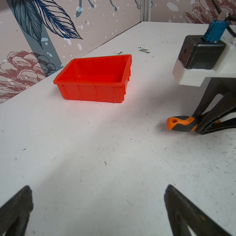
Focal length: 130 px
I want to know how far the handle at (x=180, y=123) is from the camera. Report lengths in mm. 238 millimetres
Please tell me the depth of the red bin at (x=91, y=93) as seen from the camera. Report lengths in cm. 33.7 centimetres
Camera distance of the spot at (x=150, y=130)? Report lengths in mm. 281 millimetres
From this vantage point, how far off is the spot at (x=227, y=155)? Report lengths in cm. 24.0 centimetres
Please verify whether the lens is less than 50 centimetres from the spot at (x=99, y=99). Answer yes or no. Yes
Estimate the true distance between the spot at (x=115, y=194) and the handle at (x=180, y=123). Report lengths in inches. 5.9 inches
